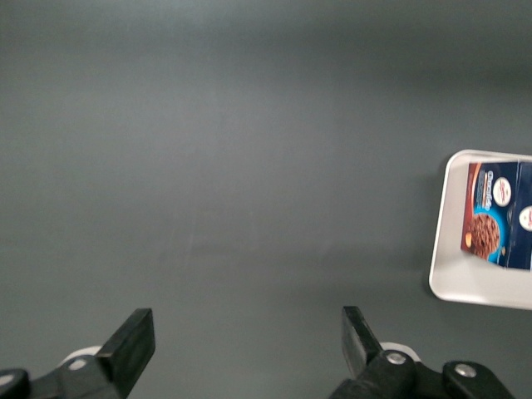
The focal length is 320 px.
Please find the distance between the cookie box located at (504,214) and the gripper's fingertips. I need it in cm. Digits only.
41.8

